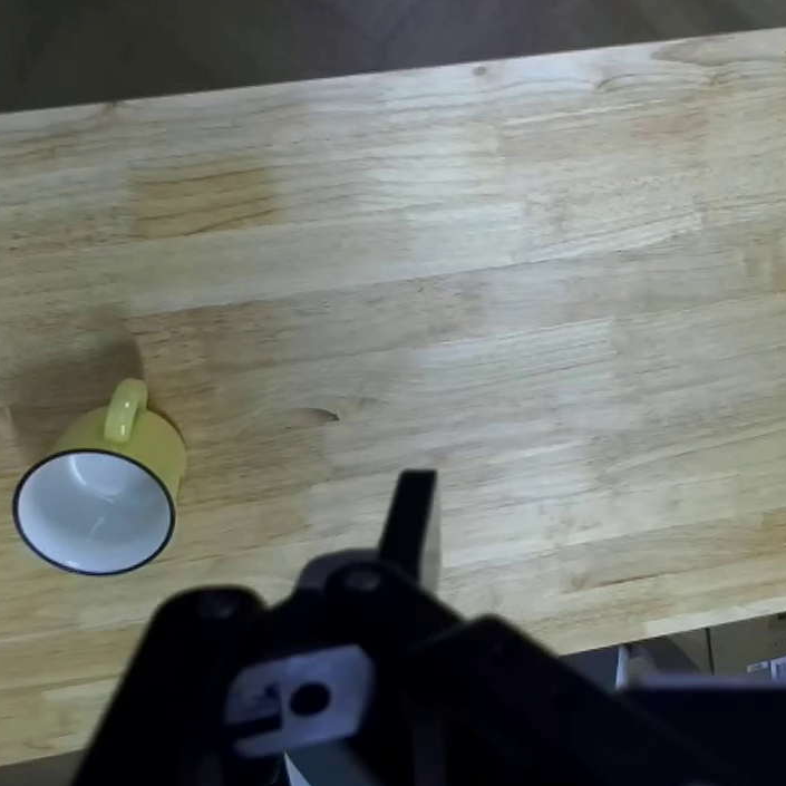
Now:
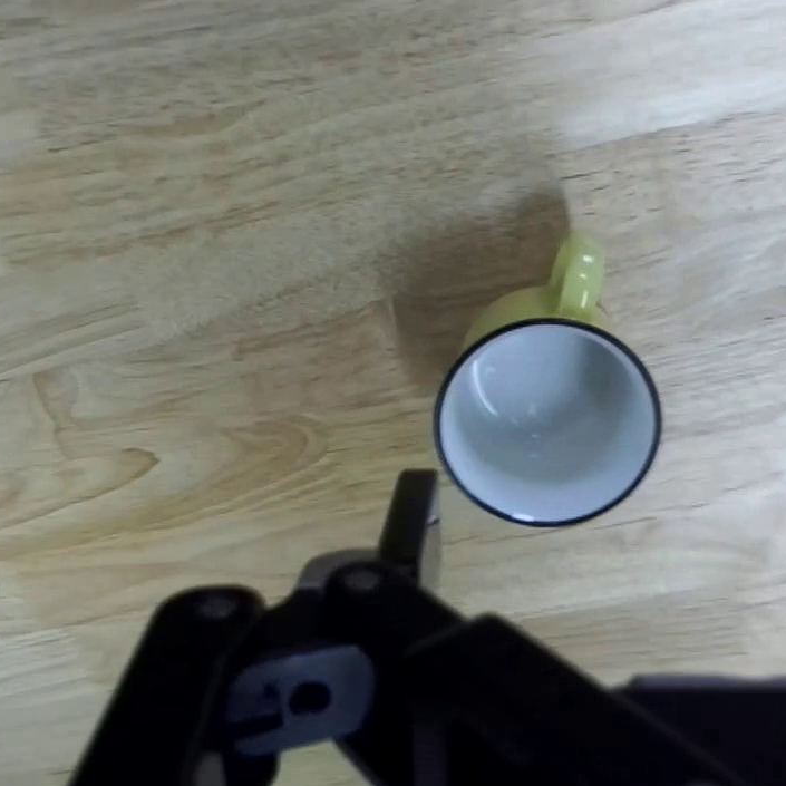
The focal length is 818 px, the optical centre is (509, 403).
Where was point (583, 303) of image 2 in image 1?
[123, 432]
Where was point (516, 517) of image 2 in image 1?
[80, 571]
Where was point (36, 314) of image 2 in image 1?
out of view
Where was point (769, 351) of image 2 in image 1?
[293, 448]
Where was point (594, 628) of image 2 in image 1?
hidden
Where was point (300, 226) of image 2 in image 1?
out of view
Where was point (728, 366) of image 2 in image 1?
[265, 457]
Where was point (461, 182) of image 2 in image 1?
[57, 332]
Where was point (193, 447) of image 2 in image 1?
out of view
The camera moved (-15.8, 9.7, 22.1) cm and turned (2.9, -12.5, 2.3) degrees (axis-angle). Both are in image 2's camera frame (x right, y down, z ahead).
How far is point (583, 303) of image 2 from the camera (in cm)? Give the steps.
Same point in image 1: (123, 432)
Lens distortion: small
Without the rotation = (123, 432) rotated by (-2.9, 12.5, -2.3) degrees = (325, 481)
Shift in x = 325 - 583 = -258 px
Pixels from centre = 325 - 509 = -184 px
Depth = (focal length * move right - pixels from centre * move ahead) / shift = (818 * (-15.8) - (-184) * 22.1) / (-258) = (-12924.4 - (-4066.4)) / (-258) = -8858 / (-258) = 34.3 cm
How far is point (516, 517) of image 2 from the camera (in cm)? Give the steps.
Same point in image 1: (80, 571)
Lens distortion: small
Without the rotation = (80, 571) rotated by (-2.9, 12.5, -2.3) degrees = (291, 612)
Shift in x = 291 - 516 = -225 px
Pixels from centre = 291 - 509 = -218 px
Depth = (focal length * move right - pixels from centre * move ahead) / shift = (818 * (-15.8) - (-218) * 22.1) / (-225) = (-12924.4 - (-4817.8)) / (-225) = -8106.6 / (-225) = 36.0 cm
